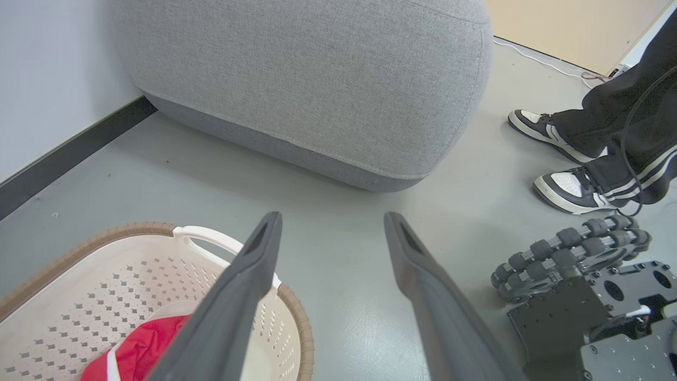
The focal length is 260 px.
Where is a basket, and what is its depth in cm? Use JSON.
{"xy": [158, 230], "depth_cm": 23.2}
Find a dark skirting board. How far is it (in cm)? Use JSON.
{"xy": [69, 153], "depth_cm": 43.3}
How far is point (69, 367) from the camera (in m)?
0.233
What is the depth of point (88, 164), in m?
0.456
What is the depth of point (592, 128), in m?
0.686
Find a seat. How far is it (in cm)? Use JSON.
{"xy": [317, 80], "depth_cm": 32.4}
